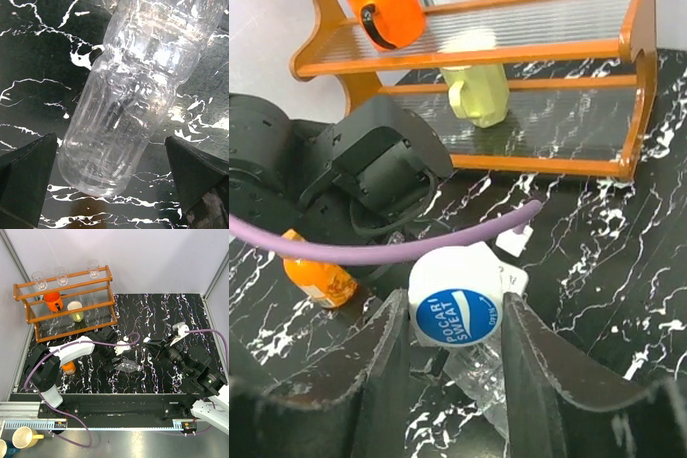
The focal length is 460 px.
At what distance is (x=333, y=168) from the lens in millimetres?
285

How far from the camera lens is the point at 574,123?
64.8 cm

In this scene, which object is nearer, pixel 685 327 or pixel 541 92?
pixel 685 327

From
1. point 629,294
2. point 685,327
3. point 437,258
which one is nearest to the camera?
point 437,258

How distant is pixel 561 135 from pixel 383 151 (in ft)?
1.352

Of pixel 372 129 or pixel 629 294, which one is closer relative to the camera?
pixel 372 129

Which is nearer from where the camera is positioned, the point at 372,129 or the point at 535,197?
the point at 372,129

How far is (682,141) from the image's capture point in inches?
22.18

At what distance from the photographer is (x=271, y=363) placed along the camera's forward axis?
0.567 meters

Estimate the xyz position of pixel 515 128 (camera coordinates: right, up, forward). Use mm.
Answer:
(86, 150, 684)

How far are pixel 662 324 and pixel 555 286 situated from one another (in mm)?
115

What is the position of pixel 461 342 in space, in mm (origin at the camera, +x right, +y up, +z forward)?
(1, -34, 134)

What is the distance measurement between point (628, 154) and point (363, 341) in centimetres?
49.1

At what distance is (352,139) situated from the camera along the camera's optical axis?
28.1 cm

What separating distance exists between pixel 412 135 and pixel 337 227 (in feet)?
0.269

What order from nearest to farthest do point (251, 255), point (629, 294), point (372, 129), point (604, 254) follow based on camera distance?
point (372, 129), point (629, 294), point (604, 254), point (251, 255)

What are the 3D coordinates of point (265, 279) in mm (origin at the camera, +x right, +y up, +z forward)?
(-283, -75, 668)

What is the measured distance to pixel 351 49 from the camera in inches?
27.20

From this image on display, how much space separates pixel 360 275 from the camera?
1.094ft

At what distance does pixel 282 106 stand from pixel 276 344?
43.8 cm

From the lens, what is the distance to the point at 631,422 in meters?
0.031

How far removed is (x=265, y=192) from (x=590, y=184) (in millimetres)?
411

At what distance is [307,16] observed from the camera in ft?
2.592
